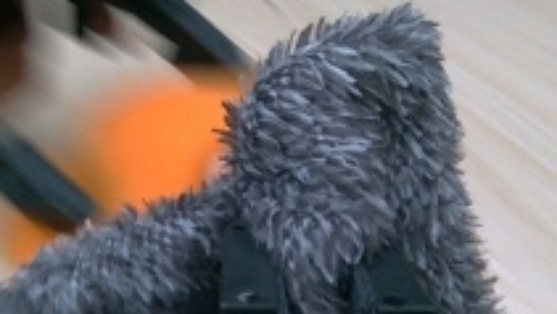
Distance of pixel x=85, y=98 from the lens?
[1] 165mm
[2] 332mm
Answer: 2
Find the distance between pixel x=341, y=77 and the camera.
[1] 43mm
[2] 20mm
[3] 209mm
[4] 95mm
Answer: 4
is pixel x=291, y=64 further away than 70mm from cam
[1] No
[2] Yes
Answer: 2
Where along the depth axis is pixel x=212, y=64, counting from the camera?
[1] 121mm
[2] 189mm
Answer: 2
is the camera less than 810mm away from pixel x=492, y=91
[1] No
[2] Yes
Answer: 2
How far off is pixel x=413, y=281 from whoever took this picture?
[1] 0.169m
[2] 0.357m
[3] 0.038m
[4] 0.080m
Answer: 4
